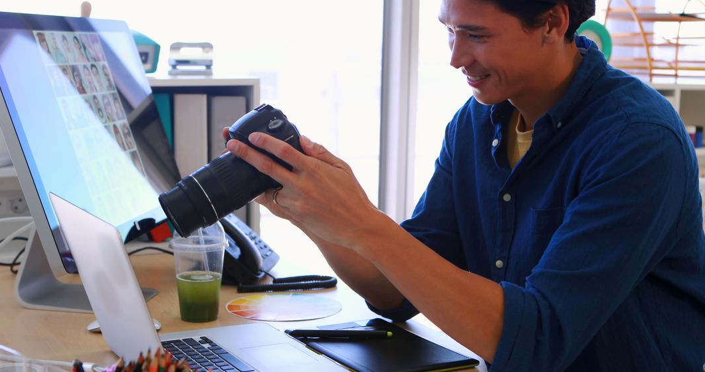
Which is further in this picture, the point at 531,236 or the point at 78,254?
the point at 531,236

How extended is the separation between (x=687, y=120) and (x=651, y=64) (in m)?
0.28

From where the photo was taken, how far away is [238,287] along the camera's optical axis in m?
1.33

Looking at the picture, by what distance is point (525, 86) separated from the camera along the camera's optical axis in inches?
43.9

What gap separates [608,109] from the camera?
3.40 ft

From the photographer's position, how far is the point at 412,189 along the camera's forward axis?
296cm

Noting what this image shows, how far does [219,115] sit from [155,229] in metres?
0.32

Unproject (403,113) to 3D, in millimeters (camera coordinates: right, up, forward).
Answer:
(195, 275, 2899)

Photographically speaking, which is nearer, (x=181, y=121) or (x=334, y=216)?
(x=334, y=216)

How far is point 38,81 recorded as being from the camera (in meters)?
1.17

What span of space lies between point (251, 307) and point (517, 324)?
47 cm

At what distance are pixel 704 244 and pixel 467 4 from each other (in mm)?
477

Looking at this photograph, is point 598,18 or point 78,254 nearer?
point 78,254

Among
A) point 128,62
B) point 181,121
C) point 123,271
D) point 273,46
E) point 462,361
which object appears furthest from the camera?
point 273,46

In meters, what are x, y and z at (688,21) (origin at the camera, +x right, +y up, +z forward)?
(1.22, 0.60, 2.78)

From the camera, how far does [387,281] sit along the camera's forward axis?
3.86 feet

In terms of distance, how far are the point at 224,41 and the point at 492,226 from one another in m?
1.68

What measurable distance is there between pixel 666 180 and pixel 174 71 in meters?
1.34

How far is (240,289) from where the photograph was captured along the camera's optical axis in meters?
1.32

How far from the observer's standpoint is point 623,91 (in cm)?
106

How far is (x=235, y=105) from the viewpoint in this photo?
5.99ft

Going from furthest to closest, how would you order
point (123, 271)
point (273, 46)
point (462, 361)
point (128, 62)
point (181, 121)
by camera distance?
1. point (273, 46)
2. point (181, 121)
3. point (128, 62)
4. point (462, 361)
5. point (123, 271)

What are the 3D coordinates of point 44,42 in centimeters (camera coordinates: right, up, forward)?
(-50, 23, 123)
